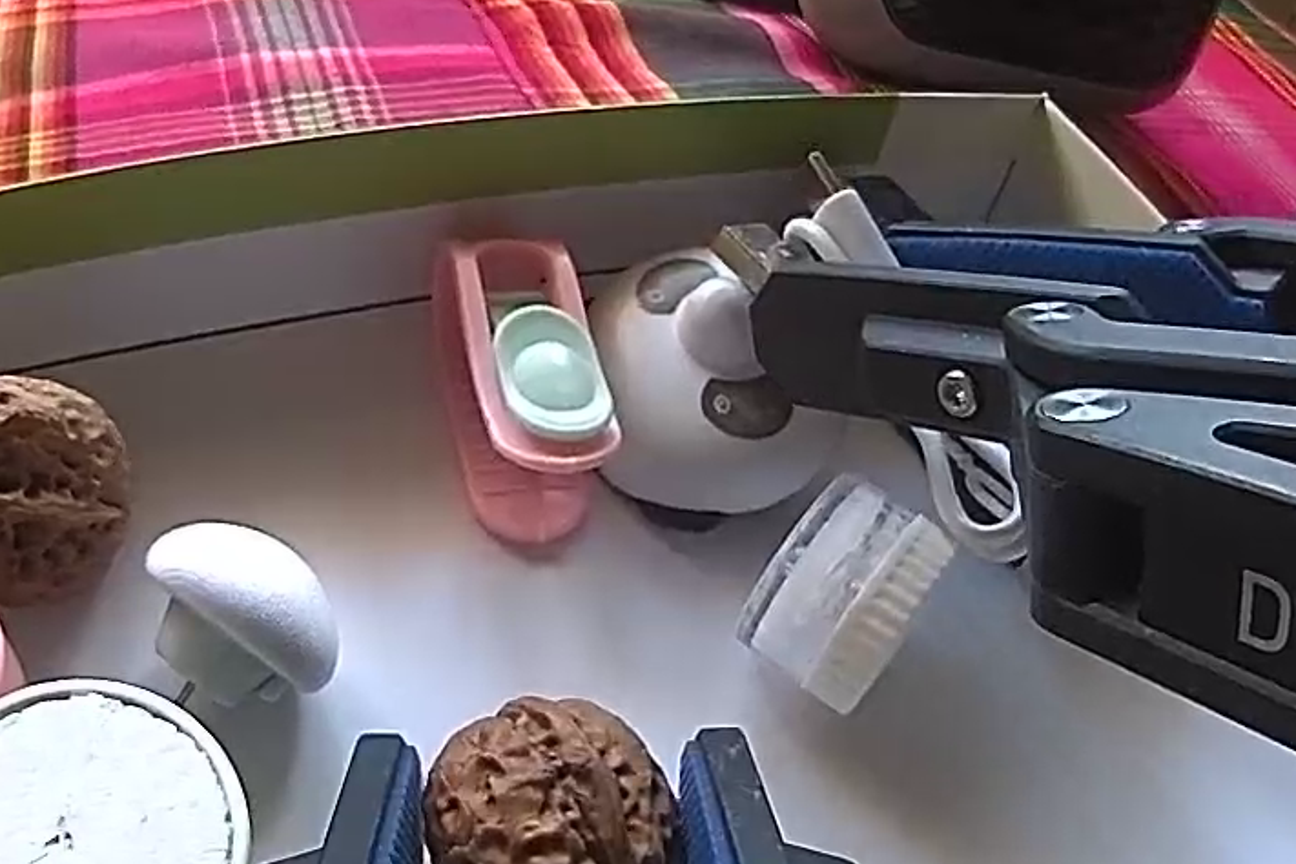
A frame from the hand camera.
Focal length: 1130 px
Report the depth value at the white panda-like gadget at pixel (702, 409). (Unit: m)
approximately 0.154 meters
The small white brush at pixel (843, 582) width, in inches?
approximately 0.7 inches
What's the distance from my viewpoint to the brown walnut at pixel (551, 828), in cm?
approximately 10.6 centimeters
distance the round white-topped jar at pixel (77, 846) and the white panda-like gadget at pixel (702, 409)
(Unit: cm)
approximately 9.9 centimeters
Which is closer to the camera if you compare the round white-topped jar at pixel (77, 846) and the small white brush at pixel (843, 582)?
the round white-topped jar
